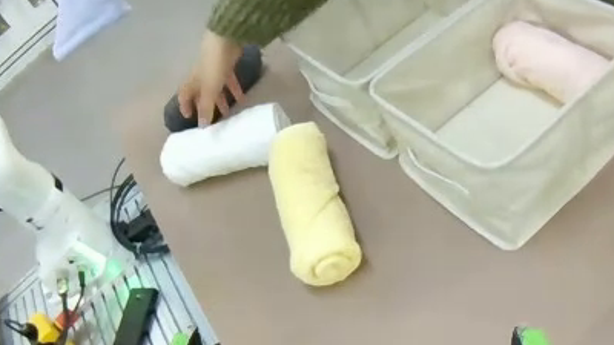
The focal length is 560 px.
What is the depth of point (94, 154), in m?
2.63
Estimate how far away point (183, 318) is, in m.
0.92
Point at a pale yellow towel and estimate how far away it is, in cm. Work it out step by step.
Pixel: (326, 255)
Endpoints: (280, 215), (339, 196)
Size in pixels = √((339 - 280)² + (215 - 196)²) = 62 px
Physical size ≈ 7.6 cm
Distance = focal length · physical size / size in pixels = 560 · 7.6 / 62 = 68.6 cm
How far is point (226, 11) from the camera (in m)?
0.73
